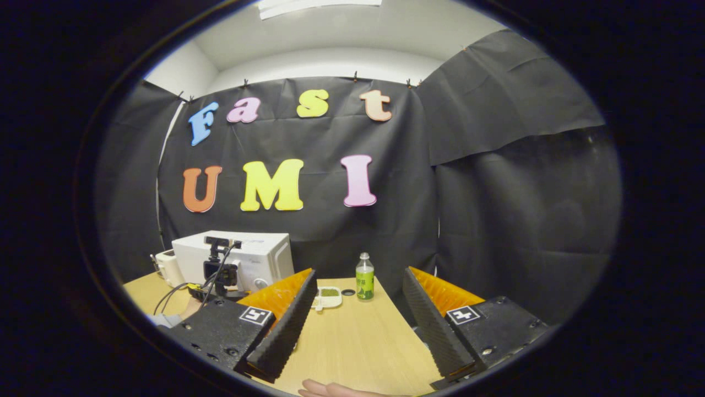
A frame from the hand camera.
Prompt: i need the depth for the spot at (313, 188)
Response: 838 mm

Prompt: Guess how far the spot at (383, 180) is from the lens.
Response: 879 mm

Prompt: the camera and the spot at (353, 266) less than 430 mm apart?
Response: No

